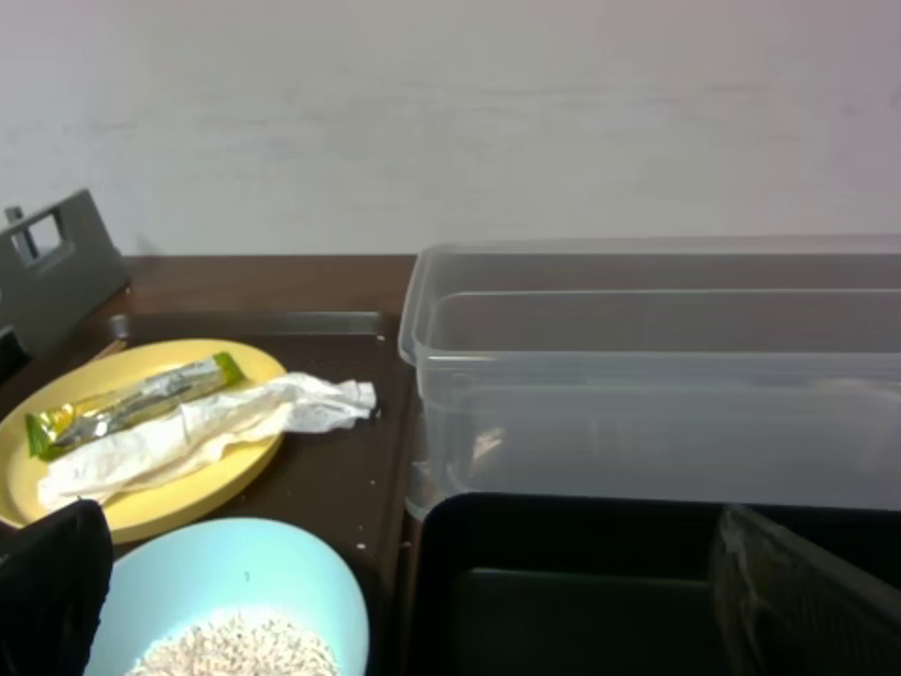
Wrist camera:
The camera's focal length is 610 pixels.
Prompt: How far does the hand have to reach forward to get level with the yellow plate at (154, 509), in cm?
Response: 18.9

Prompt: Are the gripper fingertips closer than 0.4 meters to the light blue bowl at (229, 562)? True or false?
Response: true

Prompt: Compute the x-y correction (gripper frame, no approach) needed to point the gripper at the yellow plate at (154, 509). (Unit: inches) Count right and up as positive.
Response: [-5.4, -6.0]

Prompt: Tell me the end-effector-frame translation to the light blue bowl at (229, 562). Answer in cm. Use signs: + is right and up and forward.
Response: [-7.7, -13.3, 13.2]

